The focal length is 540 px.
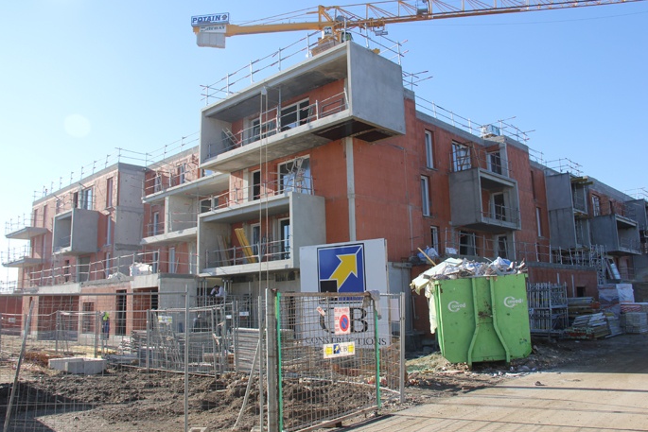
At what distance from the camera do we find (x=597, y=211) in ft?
142

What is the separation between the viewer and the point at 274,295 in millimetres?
7461

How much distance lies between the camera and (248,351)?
45.4ft

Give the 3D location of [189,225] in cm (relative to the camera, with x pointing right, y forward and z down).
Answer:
(-802, 3214, 56)

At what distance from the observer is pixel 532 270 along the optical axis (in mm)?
26392

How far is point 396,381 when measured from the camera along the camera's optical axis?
36.4 feet

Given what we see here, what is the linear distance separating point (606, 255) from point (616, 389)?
33.2 metres

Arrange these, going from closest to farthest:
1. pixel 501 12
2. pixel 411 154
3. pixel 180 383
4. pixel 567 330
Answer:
pixel 180 383 < pixel 567 330 < pixel 411 154 < pixel 501 12

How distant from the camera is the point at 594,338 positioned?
2038cm

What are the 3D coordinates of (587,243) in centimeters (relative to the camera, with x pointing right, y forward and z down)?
(1921, 3924, 199)

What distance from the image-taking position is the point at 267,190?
22789 mm

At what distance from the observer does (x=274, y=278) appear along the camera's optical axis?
23.3m

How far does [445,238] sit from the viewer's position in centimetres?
2619

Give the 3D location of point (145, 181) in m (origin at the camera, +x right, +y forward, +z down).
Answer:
(-12.47, 37.53, -2.45)

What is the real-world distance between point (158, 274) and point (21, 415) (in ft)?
50.5

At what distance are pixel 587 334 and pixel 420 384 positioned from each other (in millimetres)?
11604

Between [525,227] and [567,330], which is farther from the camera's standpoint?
[525,227]

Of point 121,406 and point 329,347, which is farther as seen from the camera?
point 121,406

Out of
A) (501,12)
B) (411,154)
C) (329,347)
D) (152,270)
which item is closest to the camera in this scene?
(329,347)

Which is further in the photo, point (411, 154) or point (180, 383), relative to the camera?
point (411, 154)

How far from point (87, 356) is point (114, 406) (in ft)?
25.2

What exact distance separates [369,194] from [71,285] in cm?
2086

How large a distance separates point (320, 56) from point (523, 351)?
532 inches
